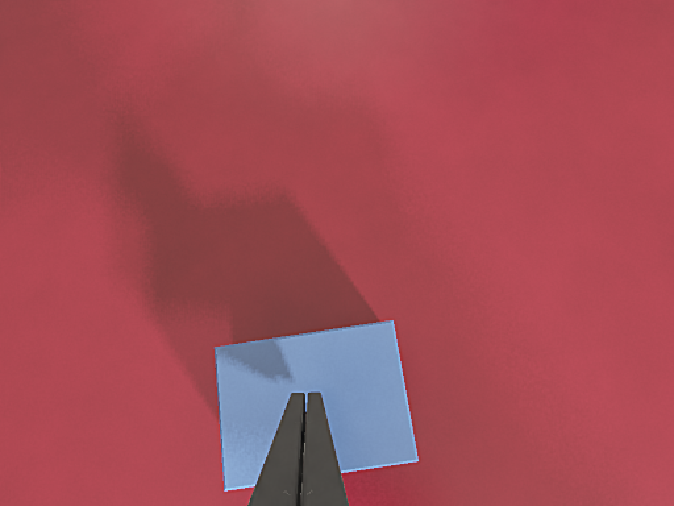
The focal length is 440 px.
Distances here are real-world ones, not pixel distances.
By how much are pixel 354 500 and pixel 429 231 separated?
0.382ft

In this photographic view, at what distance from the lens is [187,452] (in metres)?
0.18

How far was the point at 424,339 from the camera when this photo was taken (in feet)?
0.62

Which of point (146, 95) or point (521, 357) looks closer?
point (521, 357)

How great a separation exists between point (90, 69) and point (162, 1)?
0.179ft

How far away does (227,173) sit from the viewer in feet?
0.70

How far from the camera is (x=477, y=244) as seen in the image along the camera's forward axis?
20.1 centimetres

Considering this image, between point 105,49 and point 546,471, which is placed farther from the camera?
point 105,49

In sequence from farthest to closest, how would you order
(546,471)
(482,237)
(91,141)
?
(91,141) → (482,237) → (546,471)

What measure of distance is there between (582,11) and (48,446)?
0.33 metres

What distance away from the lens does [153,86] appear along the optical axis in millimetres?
230

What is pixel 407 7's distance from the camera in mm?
237

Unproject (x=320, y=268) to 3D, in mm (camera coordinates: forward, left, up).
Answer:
(200, 7, -7)

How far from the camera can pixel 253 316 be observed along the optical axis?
196 millimetres

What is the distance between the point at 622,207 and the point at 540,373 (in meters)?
0.09

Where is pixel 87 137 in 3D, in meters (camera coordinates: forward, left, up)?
(0.223, 0.126, 0.058)

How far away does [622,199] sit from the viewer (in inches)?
8.02
